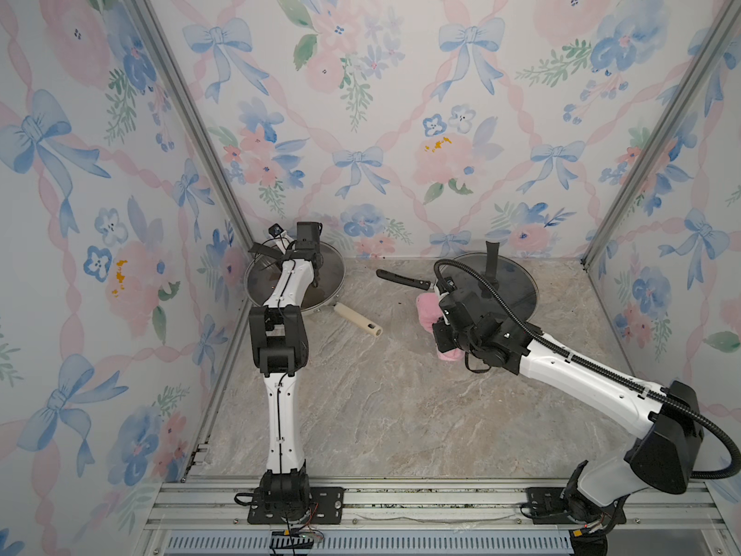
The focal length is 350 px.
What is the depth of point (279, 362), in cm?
65.6
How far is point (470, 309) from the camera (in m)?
0.580
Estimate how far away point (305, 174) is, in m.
1.019
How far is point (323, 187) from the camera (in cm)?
105.0
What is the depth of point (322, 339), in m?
1.031
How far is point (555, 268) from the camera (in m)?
1.223
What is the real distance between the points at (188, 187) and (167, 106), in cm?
18.3
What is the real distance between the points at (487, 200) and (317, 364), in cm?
71.8
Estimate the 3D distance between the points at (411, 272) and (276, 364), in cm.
64.8
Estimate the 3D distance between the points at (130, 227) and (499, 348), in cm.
73.0
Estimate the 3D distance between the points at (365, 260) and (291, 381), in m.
0.666
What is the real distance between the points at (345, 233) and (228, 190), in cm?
37.4
